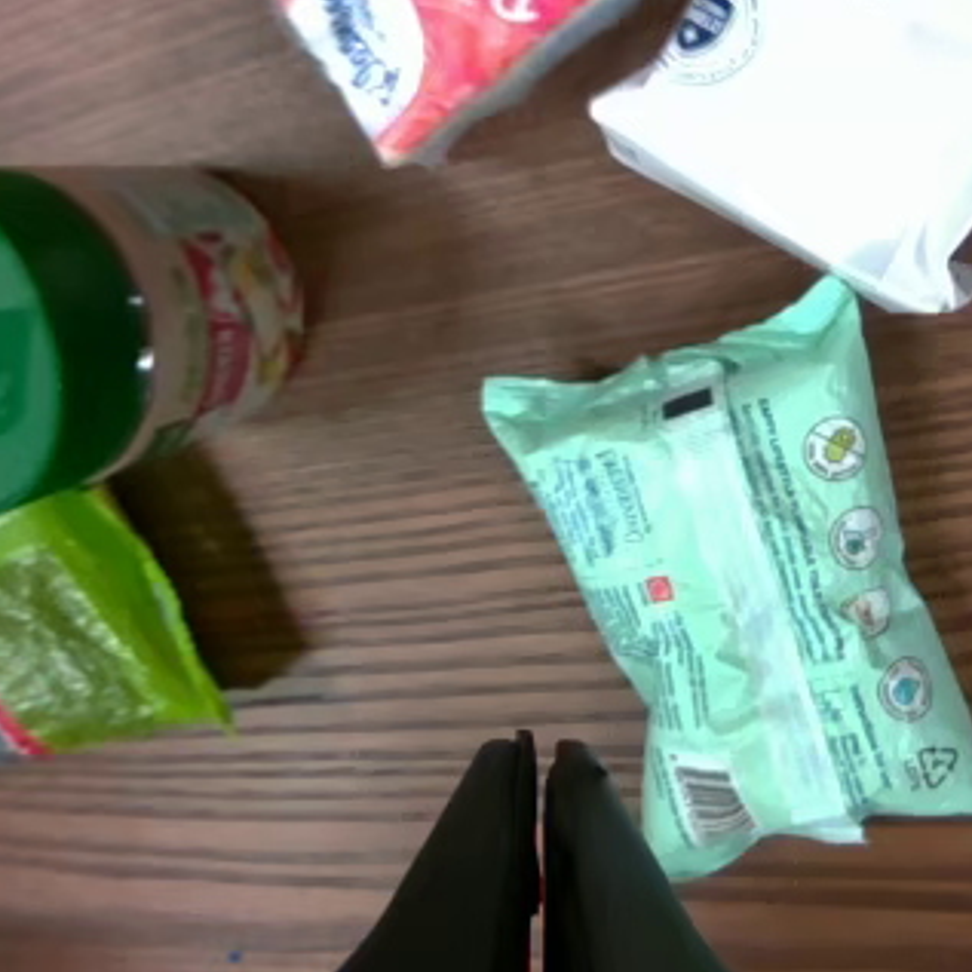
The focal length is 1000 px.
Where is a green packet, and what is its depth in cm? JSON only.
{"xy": [700, 464], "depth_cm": 19.8}
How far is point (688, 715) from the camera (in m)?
0.213
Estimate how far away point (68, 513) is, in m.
0.261
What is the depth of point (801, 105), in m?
0.175
